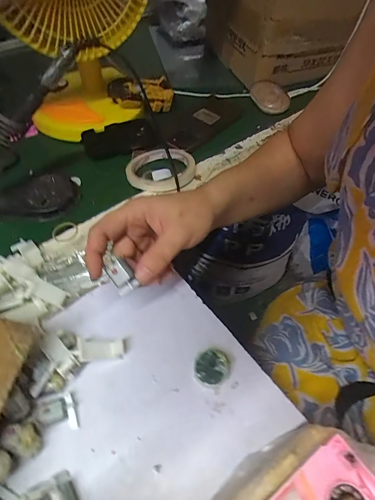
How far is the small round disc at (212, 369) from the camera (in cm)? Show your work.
Edge pixels: (212, 347), (212, 386)
True span ~ 3.7 cm
Apparent span = 386 - 347 = 39 px
Focal length ~ 310 px
Distance = focal length * true span / apparent span = 310 * 3.7 / 39 = 29.4 cm
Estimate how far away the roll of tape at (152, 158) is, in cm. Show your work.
Edge pixels: (125, 175), (196, 166)
True span ~ 10.3 cm
Apparent span = sqrt((196 - 125)**2 + (175 - 166)**2) = 72 px
Distance = focal length * true span / apparent span = 310 * 10.3 / 72 = 44.3 cm
